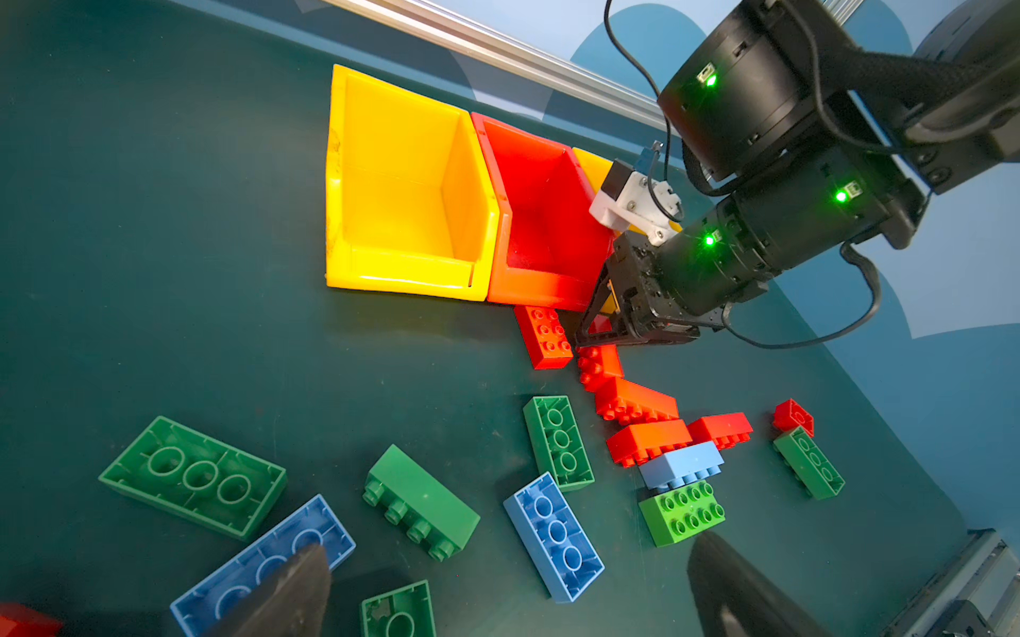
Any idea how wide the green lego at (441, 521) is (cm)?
About 3.0 cm

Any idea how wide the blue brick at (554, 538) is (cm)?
About 3.6 cm

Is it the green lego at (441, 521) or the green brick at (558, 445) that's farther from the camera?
The green brick

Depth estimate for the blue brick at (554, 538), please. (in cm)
About 22.6 cm

